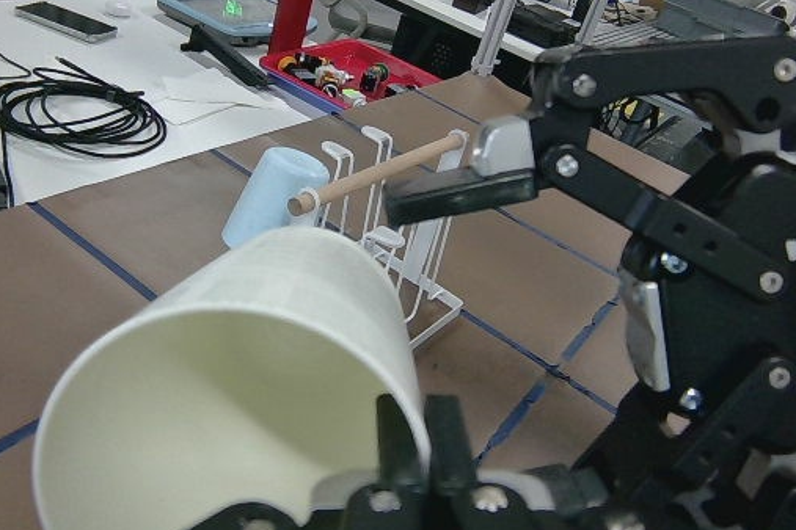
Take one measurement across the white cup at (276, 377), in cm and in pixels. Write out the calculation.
Actual size ≈ 7.5 cm
Edge pixels: (42, 423), (410, 352)
Size in pixels = √((410 − 42)² + (423 − 352)²) = 375 px
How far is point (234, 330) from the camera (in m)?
0.201
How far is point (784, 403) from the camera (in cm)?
19.0
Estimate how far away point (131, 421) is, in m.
0.162
